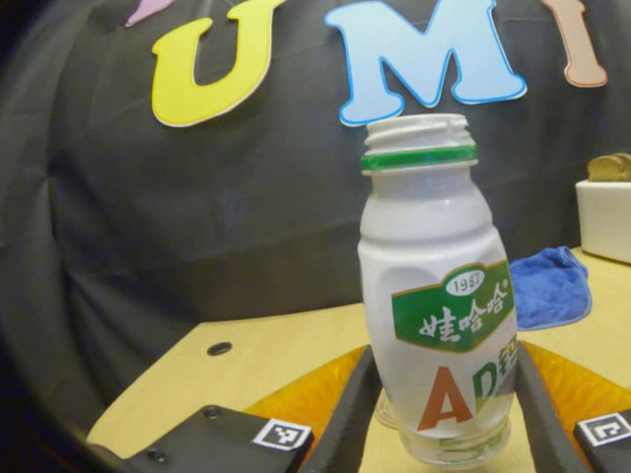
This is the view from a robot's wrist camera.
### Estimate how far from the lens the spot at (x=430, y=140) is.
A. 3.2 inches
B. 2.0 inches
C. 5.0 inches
A

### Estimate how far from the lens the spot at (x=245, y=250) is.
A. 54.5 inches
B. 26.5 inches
B

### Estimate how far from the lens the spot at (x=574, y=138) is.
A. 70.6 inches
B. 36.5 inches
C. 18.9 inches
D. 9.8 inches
C

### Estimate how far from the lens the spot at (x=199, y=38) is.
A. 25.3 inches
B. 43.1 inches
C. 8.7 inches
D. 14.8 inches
A

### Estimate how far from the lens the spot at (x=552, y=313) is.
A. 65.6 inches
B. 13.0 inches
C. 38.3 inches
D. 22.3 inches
B

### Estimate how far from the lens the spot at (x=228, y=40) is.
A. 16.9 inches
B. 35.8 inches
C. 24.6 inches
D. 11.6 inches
C

